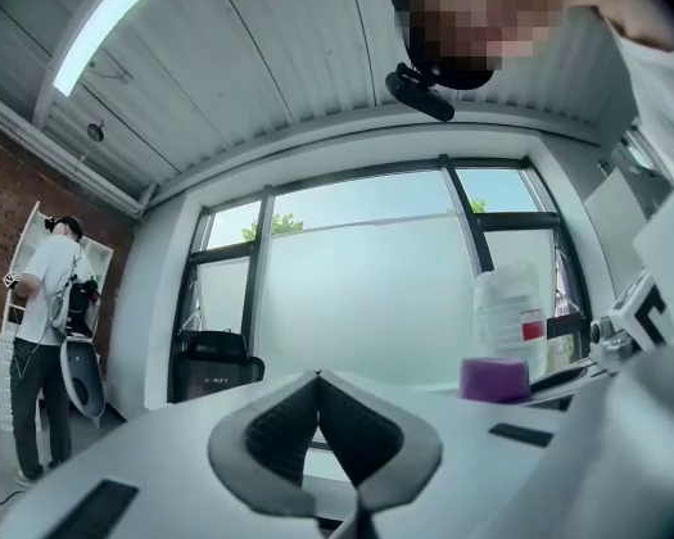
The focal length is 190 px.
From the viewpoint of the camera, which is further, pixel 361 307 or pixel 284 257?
pixel 284 257

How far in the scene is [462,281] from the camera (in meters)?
1.20

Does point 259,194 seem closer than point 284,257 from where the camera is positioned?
No

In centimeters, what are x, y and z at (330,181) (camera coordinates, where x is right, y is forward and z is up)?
(-4.8, 168.4, 80.4)

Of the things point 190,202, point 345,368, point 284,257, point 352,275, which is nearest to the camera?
point 345,368

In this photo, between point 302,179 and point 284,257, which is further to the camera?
point 302,179

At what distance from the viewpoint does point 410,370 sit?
3.569 ft

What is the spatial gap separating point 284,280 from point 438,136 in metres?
1.69

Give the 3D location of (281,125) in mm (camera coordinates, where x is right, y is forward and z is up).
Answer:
(-456, 1443, 1289)

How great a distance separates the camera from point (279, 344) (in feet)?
4.30

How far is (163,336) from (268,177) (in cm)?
179.6

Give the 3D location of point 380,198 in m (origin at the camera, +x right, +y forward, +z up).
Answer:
(0.366, 1.548, 0.587)

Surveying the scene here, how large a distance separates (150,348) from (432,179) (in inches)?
111.04

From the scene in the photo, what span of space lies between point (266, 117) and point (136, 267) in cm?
208.7

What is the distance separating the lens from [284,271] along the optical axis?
150.5cm

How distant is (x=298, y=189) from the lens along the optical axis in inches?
68.76

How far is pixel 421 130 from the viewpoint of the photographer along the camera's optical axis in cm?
129.2

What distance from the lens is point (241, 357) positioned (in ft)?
3.00

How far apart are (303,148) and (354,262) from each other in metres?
1.05

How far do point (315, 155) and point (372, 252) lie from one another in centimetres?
93.8

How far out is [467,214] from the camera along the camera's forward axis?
1248mm

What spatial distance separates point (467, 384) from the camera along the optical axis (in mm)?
153

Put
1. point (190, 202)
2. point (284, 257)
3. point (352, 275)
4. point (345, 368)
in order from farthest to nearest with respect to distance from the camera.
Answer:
point (190, 202), point (284, 257), point (352, 275), point (345, 368)
